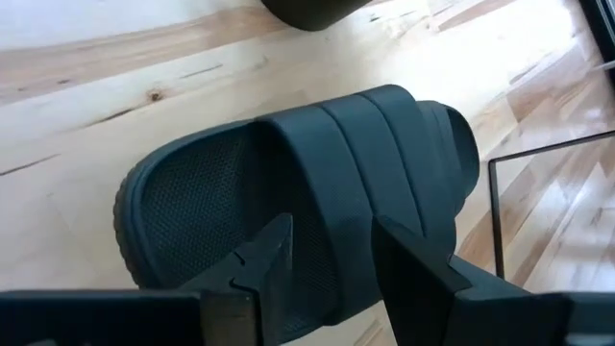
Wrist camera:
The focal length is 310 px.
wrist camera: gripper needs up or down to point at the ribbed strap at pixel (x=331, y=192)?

up

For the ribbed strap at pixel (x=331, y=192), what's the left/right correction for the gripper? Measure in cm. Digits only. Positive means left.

0.2

